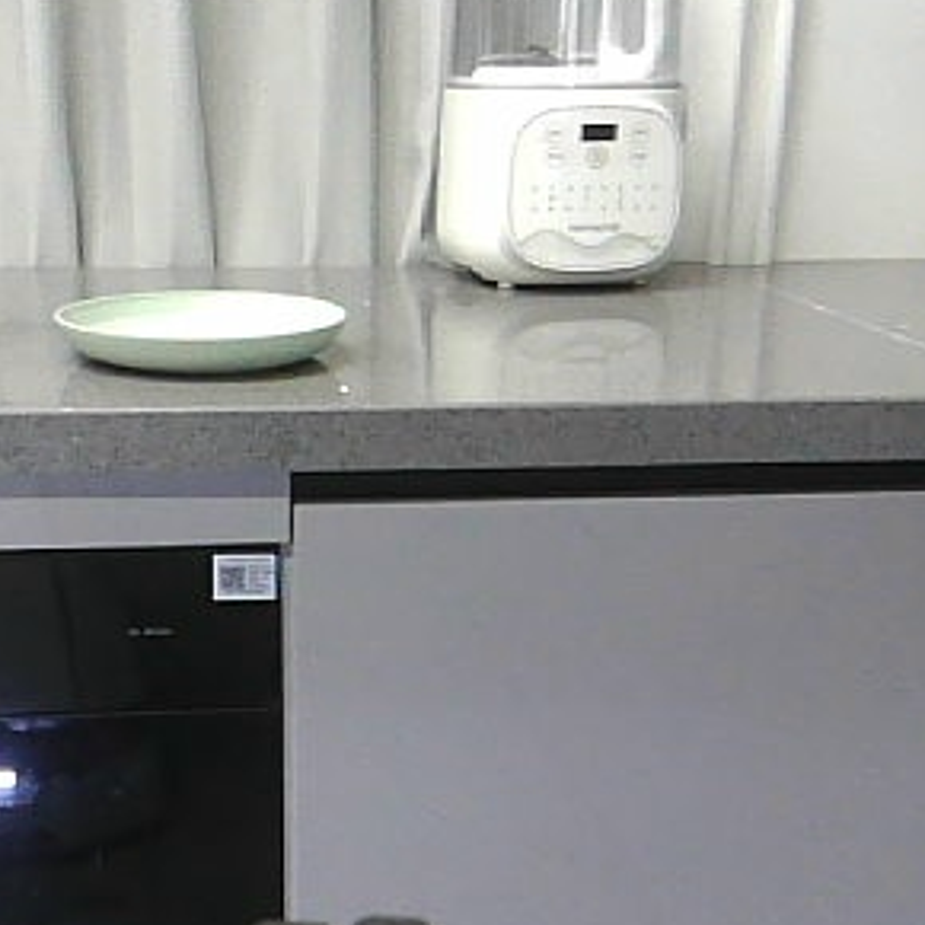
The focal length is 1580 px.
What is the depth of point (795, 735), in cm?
106.6
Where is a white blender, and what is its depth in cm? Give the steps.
Location: (559, 135)
Endpoints: (441, 105), (680, 105)
Span in the image = 680 - 441 = 239 px
Actual span ~ 20.7 cm
Distance = focal length * actual span / span in the image = 1580 * 20.7 / 239 = 136.8 cm
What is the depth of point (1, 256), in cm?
153.0
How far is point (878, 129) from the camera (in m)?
1.57
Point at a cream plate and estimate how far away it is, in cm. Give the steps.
Location: (94, 323)
Endpoints: (62, 331), (336, 331)
Span in the image = 336 - 62 = 274 px
Actual span ~ 17.8 cm
Distance = focal length * actual span / span in the image = 1580 * 17.8 / 274 = 102.6 cm
